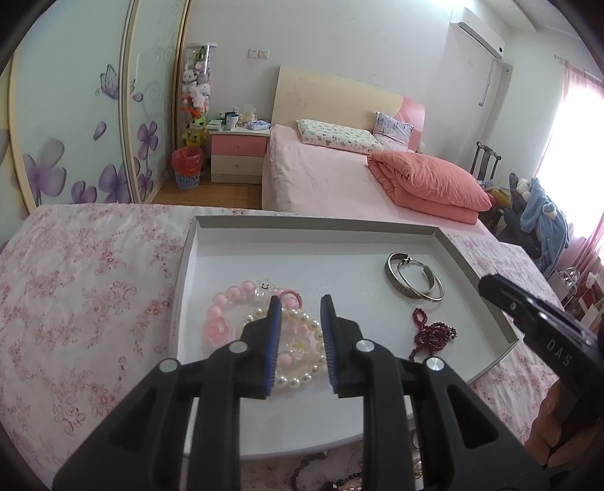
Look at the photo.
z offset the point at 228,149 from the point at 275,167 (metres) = 0.39
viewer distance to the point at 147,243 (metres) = 0.22
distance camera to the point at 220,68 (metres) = 1.43
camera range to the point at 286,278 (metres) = 0.22
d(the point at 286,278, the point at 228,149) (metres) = 1.69
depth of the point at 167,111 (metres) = 1.43
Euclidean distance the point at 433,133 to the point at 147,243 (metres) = 2.78
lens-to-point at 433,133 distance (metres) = 2.06
